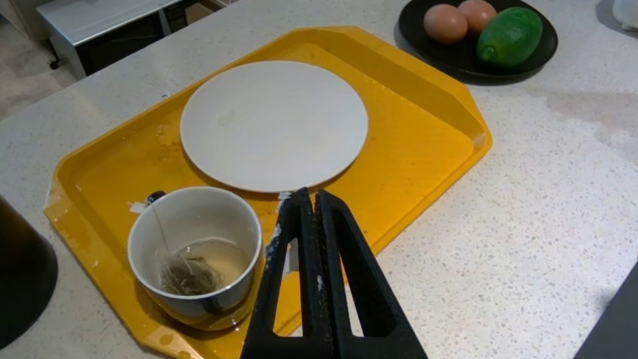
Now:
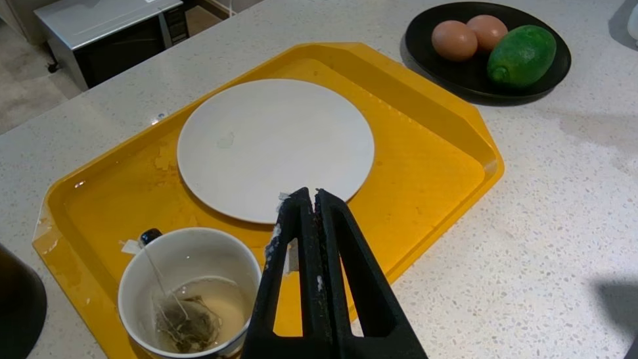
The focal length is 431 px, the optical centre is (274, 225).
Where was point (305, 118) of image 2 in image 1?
[302, 96]
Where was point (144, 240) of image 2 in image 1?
[150, 200]
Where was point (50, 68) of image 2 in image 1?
[52, 64]
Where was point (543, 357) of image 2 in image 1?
[527, 313]
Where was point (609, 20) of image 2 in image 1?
[596, 5]
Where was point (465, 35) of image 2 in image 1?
[456, 18]
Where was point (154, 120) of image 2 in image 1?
[158, 100]
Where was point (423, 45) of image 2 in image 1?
[415, 28]
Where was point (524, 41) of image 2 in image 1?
[511, 21]
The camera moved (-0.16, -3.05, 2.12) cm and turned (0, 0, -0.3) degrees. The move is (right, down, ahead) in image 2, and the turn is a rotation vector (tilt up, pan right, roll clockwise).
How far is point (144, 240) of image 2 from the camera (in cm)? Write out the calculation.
Match in image 1: (150, 200)
Lens distortion: small
With the camera's turn undone = (150, 200) rotated by (0, 0, 0.3) degrees = (150, 199)
Parallax in y = 199 − 240 = -41 px
Pixels from centre = 199 − 225 = -26 px
Depth = (focal length × move down − pixels from centre × move ahead) ÷ parallax = (431 × (-3.05) − (-26) × 2.12) ÷ (-41) = (-1314.55 − (-55.12)) ÷ (-41) = -1259.43 ÷ (-41) = 30.7 cm
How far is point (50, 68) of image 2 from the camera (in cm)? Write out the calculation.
Match in image 1: (52, 64)
Lens distortion: small
With the camera's turn undone = (52, 64) rotated by (0, 0, 0.3) degrees = (53, 63)
Parallax in y = 63 − 68 = -5 px, too small to triangulate
Estimated depth ≈ 190.7 cm
